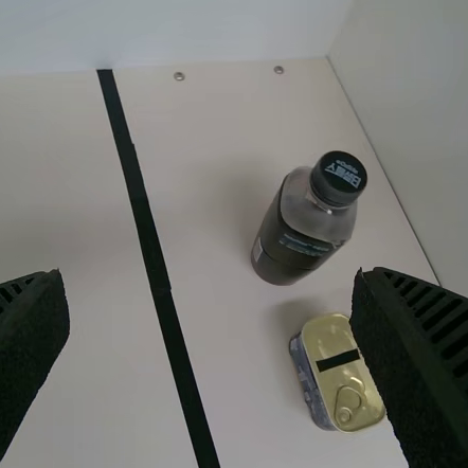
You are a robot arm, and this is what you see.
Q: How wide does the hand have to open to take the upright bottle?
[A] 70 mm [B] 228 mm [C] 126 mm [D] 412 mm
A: A
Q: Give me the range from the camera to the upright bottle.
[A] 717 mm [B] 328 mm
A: B
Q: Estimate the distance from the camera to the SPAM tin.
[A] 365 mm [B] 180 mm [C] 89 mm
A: A
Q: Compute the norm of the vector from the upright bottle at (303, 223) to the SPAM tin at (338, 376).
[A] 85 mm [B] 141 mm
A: B
